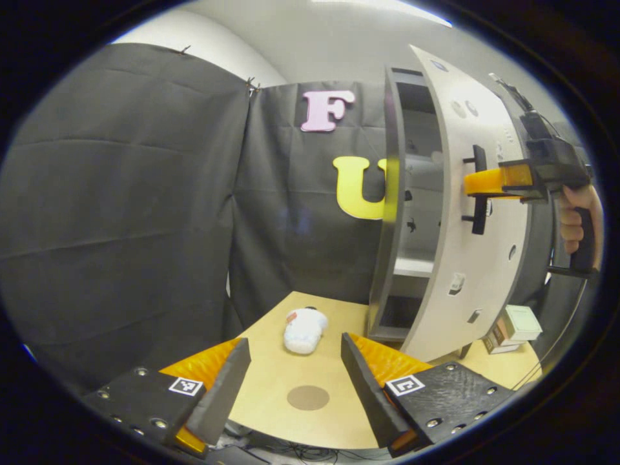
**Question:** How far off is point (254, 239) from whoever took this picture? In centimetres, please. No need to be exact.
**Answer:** 105 centimeters

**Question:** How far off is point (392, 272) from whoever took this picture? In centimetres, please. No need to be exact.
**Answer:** 44 centimeters

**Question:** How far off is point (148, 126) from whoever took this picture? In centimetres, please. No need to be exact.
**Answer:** 54 centimeters

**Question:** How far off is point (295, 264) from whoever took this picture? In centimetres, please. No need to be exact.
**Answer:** 103 centimeters

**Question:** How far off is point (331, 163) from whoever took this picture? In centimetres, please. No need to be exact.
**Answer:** 94 centimeters

